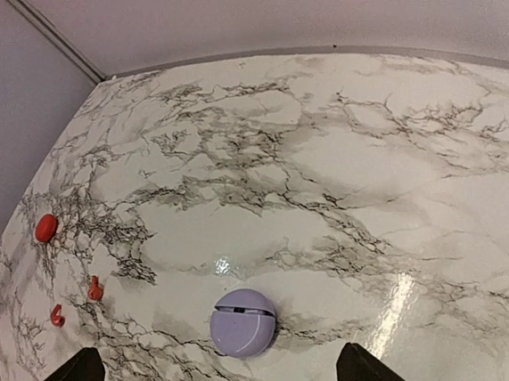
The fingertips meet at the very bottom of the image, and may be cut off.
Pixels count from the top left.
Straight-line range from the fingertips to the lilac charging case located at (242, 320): 11cm.
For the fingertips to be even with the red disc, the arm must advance 32cm.
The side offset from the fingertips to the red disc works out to 27cm left.
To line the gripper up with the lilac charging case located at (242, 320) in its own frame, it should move 2cm right and 7cm down.
